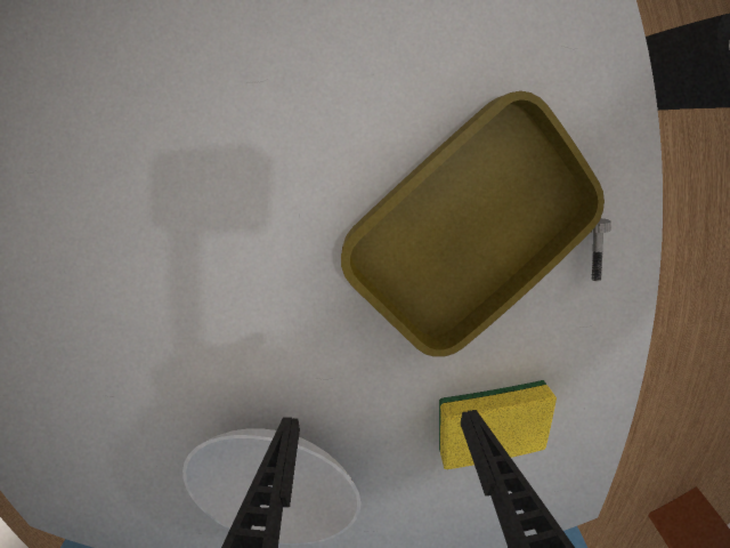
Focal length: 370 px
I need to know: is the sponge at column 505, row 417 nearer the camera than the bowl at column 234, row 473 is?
Yes
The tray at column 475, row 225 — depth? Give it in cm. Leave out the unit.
22.9
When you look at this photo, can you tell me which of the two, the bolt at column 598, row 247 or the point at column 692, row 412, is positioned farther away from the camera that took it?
point at column 692, row 412
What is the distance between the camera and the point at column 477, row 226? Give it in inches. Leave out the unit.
9.0
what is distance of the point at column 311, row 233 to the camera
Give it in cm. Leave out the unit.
23.3
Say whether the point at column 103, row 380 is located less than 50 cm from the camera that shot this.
Yes
